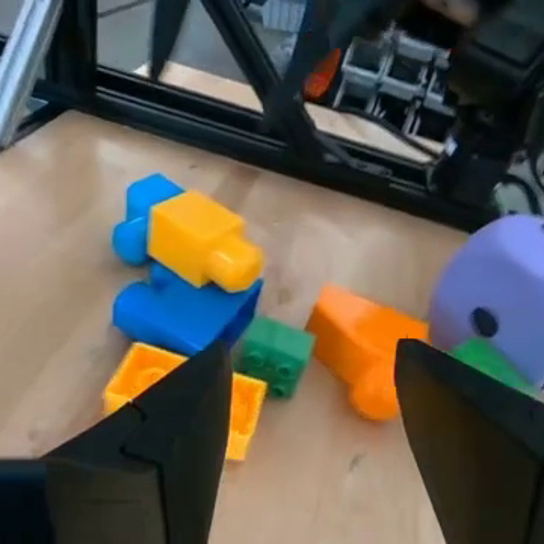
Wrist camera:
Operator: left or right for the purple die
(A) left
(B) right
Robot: B
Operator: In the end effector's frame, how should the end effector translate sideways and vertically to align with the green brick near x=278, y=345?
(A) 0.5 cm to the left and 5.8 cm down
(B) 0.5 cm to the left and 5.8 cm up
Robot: A
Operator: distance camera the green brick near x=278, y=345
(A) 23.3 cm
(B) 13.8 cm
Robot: A
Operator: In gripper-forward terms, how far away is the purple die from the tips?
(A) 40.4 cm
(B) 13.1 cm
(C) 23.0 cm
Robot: B
